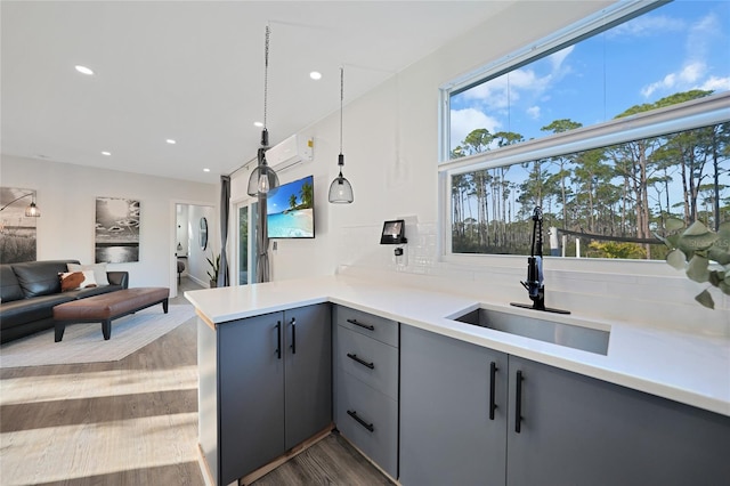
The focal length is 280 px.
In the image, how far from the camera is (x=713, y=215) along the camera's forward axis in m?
1.12

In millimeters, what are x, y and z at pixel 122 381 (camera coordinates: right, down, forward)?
(-2056, 1176, 2365)

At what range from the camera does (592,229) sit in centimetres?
141

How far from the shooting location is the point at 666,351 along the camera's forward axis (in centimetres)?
87

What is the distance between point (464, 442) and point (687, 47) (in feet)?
6.15

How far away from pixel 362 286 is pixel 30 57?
3008mm

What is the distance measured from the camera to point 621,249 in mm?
1313

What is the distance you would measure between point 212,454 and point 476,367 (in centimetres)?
132

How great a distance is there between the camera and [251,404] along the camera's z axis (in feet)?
4.45

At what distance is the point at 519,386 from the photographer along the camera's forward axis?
926mm

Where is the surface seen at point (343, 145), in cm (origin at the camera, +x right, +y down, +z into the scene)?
(-21, -96, 275)

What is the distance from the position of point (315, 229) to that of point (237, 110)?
1474 millimetres

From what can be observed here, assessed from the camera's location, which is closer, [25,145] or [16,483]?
[16,483]

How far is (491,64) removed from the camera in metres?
1.73

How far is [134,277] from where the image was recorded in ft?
18.1

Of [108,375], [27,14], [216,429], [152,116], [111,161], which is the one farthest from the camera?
[111,161]

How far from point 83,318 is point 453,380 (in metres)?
4.15

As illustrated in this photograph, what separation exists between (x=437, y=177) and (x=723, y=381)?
154 cm

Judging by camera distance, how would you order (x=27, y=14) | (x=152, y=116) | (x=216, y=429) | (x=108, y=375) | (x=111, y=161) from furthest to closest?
(x=111, y=161)
(x=152, y=116)
(x=108, y=375)
(x=27, y=14)
(x=216, y=429)

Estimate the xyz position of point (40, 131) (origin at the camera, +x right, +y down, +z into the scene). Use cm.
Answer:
(-403, -138, 346)

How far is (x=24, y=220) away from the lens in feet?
14.4

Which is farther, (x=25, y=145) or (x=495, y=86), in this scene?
(x=25, y=145)

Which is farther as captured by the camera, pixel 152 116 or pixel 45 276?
pixel 45 276
